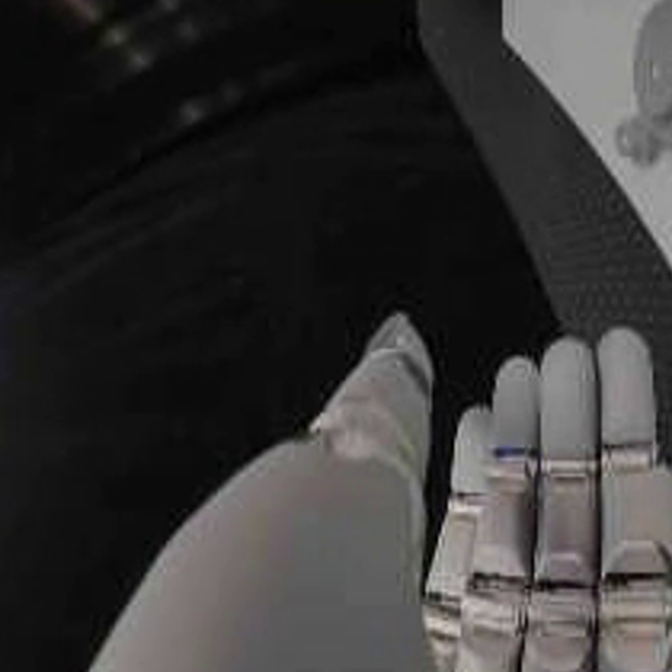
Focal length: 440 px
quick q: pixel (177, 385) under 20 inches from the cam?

No

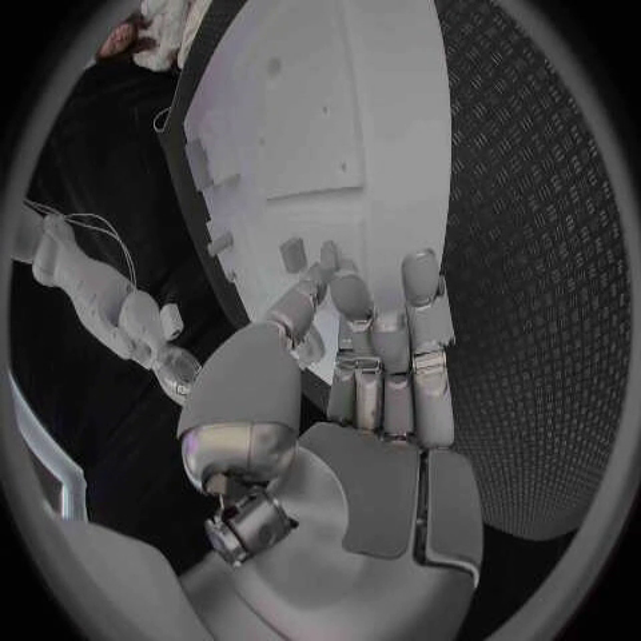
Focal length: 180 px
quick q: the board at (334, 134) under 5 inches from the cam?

Yes

